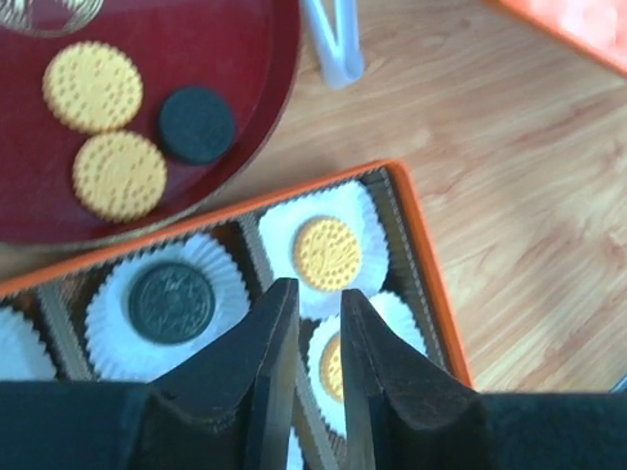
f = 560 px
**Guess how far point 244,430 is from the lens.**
Around 7.7 cm.

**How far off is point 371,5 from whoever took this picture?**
Looks like 41.4 cm.

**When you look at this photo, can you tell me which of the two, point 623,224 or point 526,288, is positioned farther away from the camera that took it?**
It would be point 623,224.

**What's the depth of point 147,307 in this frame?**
Looks like 29.9 cm.

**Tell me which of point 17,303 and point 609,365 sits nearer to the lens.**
Point 17,303 is in front.

